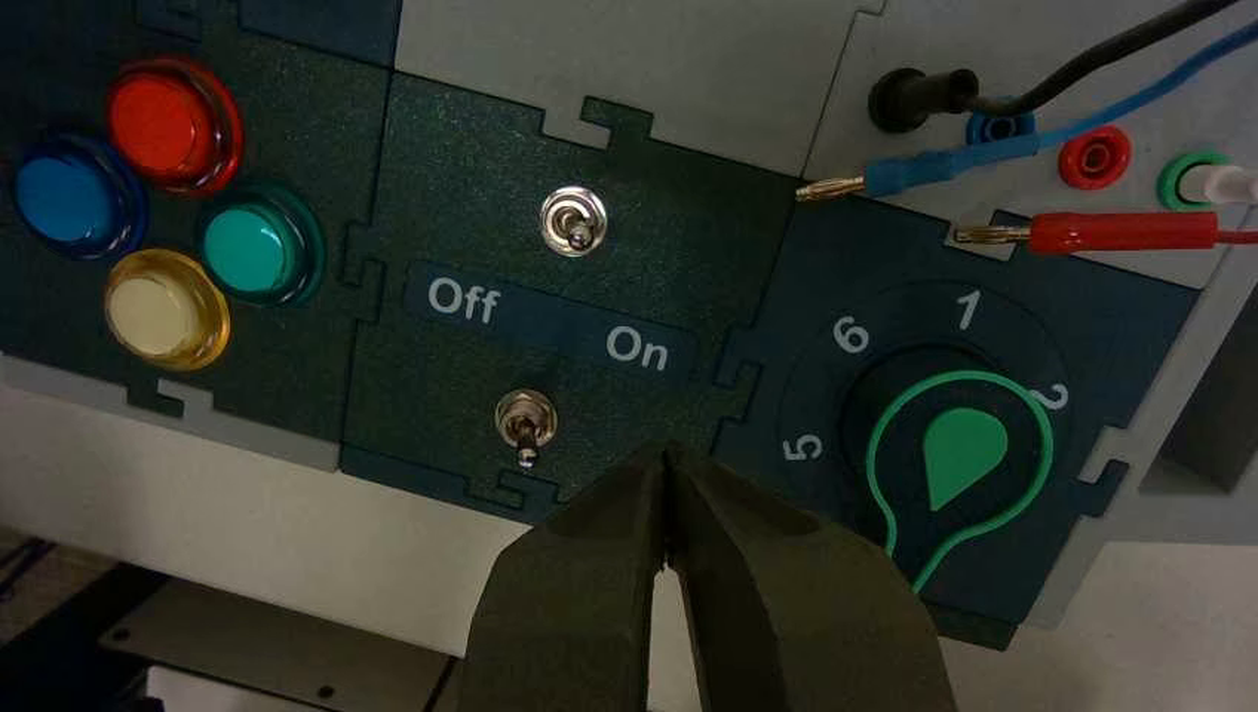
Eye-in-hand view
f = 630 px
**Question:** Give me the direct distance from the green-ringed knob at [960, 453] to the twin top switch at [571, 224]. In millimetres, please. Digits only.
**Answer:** 104

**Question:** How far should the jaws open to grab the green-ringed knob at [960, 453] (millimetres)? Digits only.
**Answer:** 41

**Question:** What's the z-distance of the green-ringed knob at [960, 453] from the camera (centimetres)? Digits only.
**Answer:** 14

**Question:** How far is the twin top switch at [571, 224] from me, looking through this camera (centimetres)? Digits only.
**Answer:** 15

